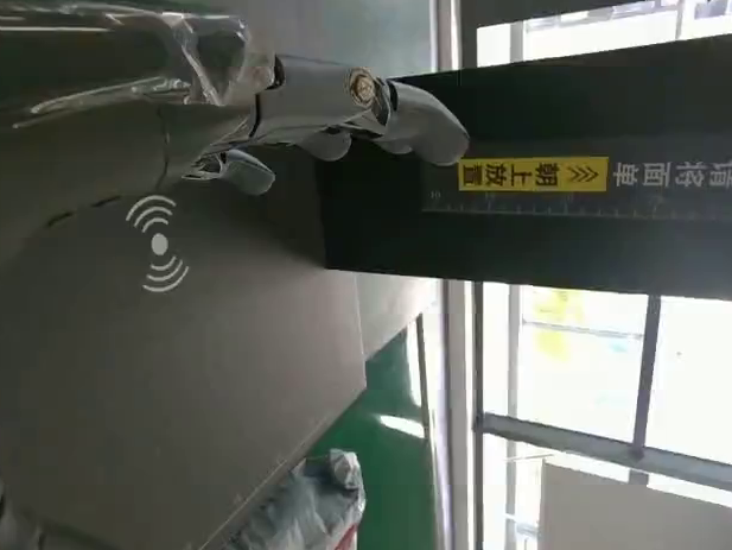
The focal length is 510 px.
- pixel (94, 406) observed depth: 23.3 cm.
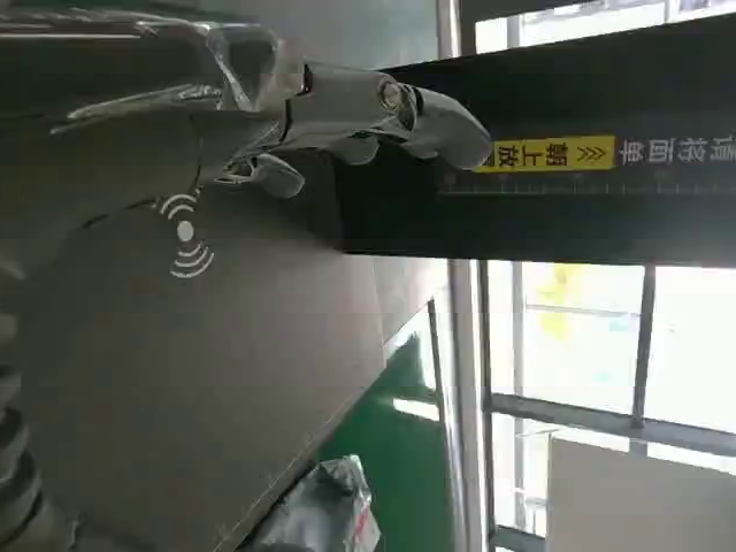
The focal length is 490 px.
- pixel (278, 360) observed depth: 34.2 cm.
